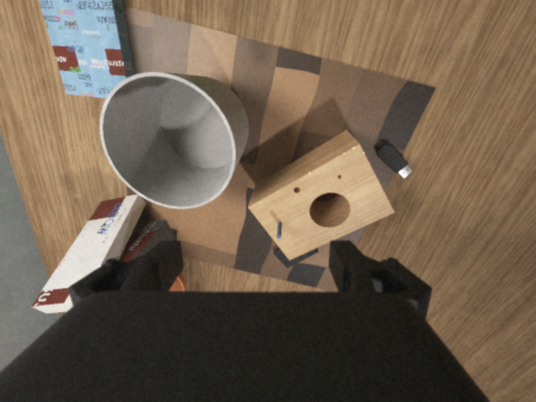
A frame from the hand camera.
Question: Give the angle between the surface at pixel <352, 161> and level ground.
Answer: 0 deg

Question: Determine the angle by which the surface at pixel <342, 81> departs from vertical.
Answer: 90 deg

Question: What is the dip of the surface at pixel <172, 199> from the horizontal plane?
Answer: 88 deg

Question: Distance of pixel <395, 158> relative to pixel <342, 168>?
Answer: 8.6 centimetres

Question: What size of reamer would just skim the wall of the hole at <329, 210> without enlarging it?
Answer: 4.3 centimetres

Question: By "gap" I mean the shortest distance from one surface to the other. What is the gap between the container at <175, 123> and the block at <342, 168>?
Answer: 3.8 centimetres

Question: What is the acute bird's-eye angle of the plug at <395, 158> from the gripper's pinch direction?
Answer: 40 deg

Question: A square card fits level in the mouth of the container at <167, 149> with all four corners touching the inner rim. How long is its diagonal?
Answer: 11.0 centimetres

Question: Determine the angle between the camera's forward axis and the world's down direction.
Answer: 28 deg

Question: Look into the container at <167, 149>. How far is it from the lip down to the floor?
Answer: 9.4 centimetres

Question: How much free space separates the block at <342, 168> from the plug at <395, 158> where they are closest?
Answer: 1.6 centimetres

